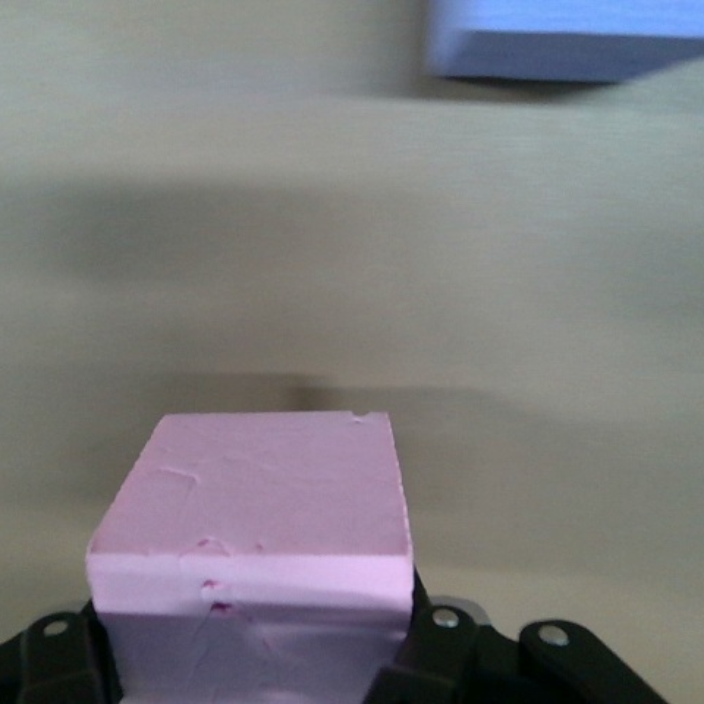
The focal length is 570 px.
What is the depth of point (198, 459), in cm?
13.9
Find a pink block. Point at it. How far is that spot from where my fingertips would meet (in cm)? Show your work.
Where the fingertips would meet: pixel (269, 560), depth ≈ 16.4 cm
Pink block: pixel (250, 563), depth ≈ 10.7 cm
Forward = object depth - fingertip depth = 10.7 - 16.4 = -5.7 cm
Right of the fingertips ≈ 0.0 cm
Down from the fingertips ≈ -2.0 cm
Distance = sqrt(forward^2 + right^2 + down^2) = sqrt((-5.7)^2 + 0.0^2 + (-2.0)^2) = 6.0 cm
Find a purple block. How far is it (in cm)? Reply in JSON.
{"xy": [553, 40], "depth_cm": 12.2}
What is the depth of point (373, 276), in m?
0.190
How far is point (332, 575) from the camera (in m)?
0.106
